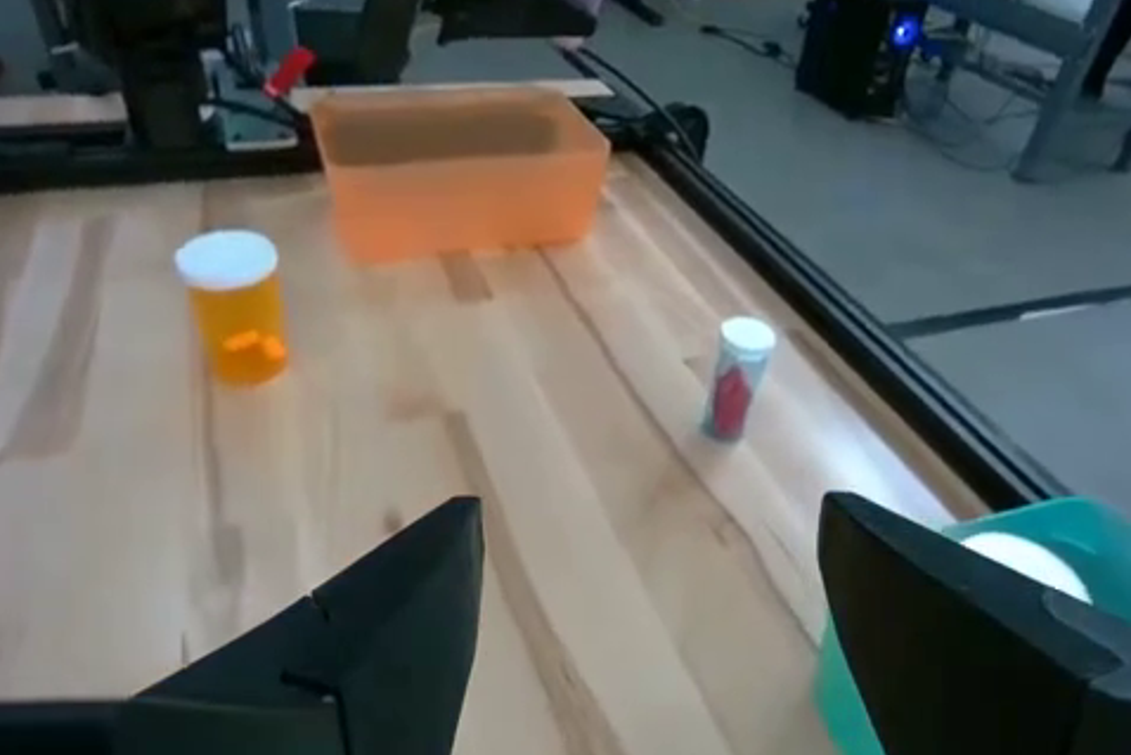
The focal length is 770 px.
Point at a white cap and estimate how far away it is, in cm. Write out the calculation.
Position in the image: (225, 259)
Edge pixels: (176, 260), (275, 260)
Span in the image = 275 − 176 = 99 px
True span ≈ 4.4 cm
Depth = focal length × true span ÷ span in the image = 770 × 4.4 ÷ 99 = 34.2 cm
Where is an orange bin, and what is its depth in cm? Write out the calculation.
Position in the image: (467, 169)
Edge pixels: (327, 181), (607, 152)
Span in the image = √((607 − 327)² + (181 − 152)²) = 281 px
True span ≈ 17.6 cm
Depth = focal length × true span ÷ span in the image = 770 × 17.6 ÷ 281 = 48.2 cm
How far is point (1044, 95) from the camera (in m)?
2.997
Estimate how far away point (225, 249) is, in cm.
36.8
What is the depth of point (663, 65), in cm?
367.6
